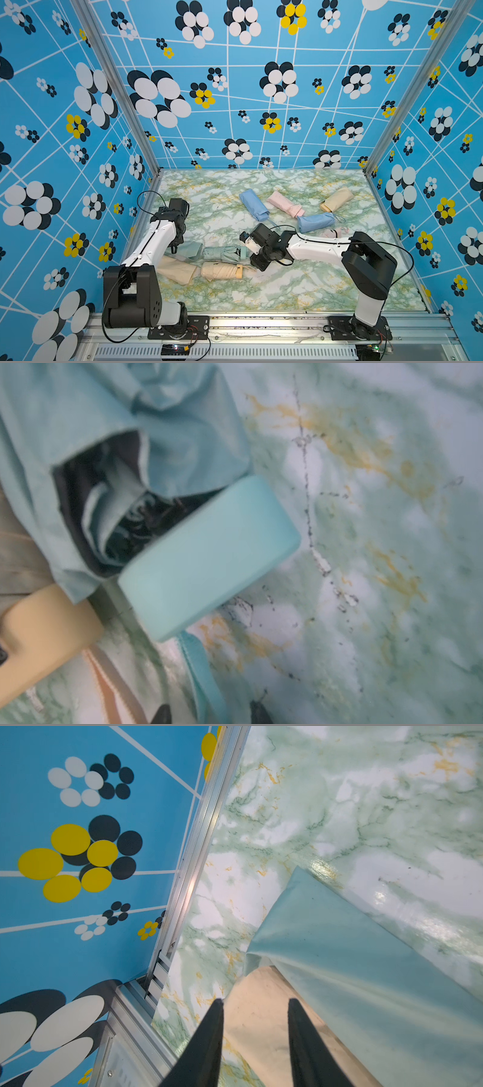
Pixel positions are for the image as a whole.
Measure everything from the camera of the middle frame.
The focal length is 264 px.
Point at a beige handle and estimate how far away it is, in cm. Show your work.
Pixel: (18, 648)
Endpoints: (1, 622), (40, 679)
Size in the image = sqrt((40 - 1)^2 + (679 - 622)^2) = 69 px
Real size ≈ 2.1 cm
Distance = focal length * real size / size in the image = 264 * 2.1 / 69 = 8.0 cm
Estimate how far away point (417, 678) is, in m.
0.10
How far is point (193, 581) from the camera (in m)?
0.07
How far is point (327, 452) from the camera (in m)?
0.10
